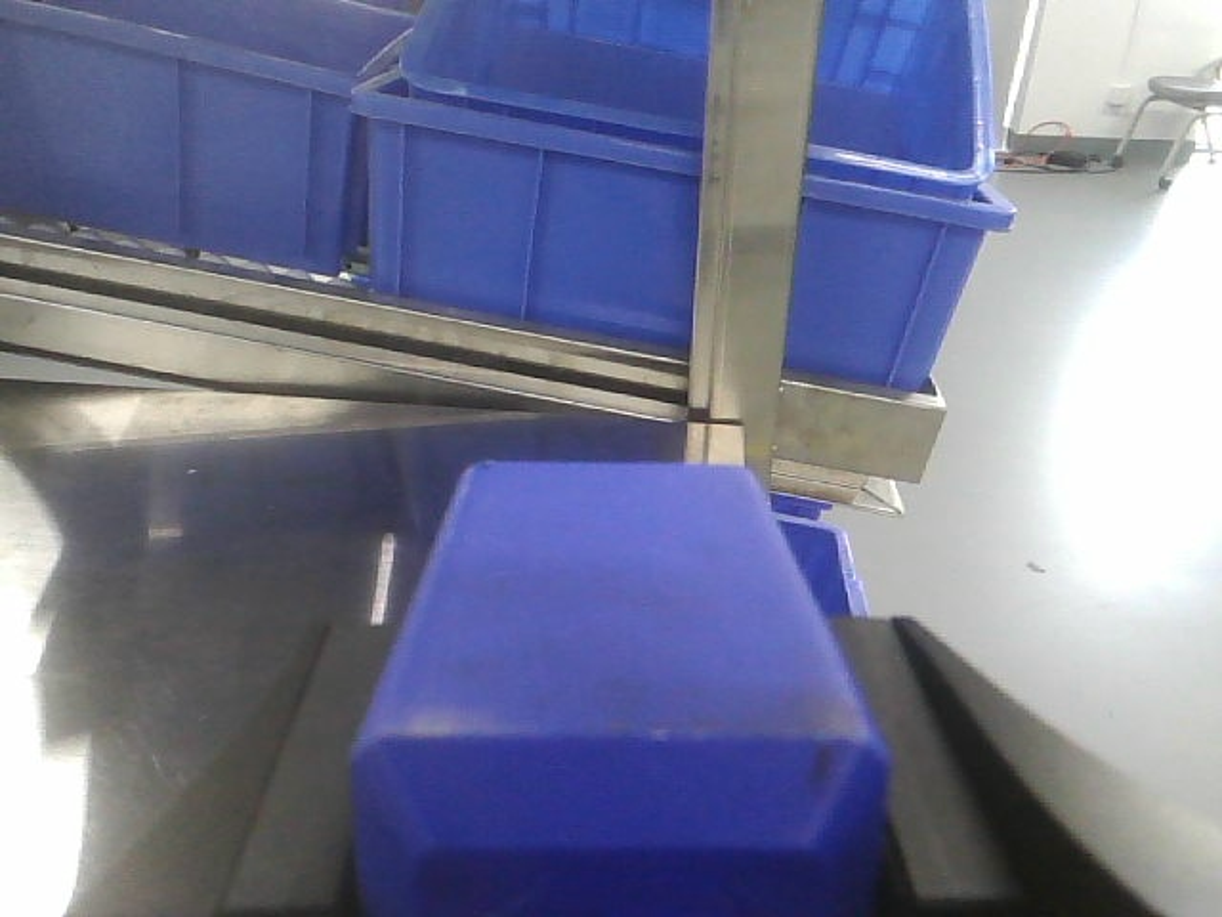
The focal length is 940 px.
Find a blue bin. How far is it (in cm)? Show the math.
Location: (617, 726)
Edges: (377, 690), (856, 690)
Size in pixels = 856 - 377 = 479 px
True size ≈ 3.9 cm
Depth = focal length × true size / size in pixels = 940 × 3.9 / 479 = 7.7 cm
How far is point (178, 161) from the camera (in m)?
0.75
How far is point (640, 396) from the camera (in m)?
0.71
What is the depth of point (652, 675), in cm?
7.9
